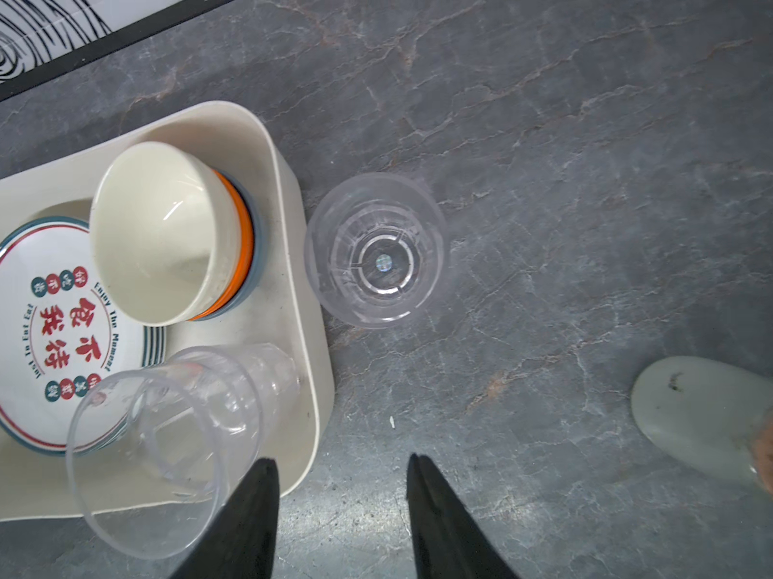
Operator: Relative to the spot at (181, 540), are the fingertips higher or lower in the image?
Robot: higher
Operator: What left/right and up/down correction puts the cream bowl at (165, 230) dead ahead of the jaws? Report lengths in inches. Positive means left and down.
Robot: [+5.4, -0.3]
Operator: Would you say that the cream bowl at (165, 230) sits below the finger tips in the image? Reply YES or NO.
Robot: NO
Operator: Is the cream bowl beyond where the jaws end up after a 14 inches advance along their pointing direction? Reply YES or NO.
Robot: NO
